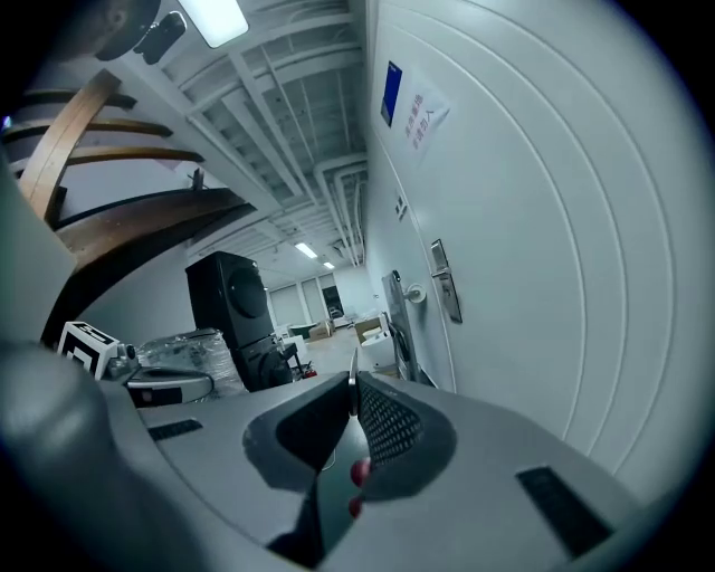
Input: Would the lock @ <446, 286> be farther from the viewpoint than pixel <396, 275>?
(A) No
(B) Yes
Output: A
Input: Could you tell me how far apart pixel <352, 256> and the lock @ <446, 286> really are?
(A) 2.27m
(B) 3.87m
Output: B
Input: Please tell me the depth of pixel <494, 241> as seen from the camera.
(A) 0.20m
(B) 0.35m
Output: B
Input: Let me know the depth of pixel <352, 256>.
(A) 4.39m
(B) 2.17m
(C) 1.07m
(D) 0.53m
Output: A
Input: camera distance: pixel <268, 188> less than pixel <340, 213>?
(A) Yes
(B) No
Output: A
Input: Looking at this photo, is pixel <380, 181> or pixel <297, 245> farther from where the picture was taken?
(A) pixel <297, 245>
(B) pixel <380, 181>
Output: A
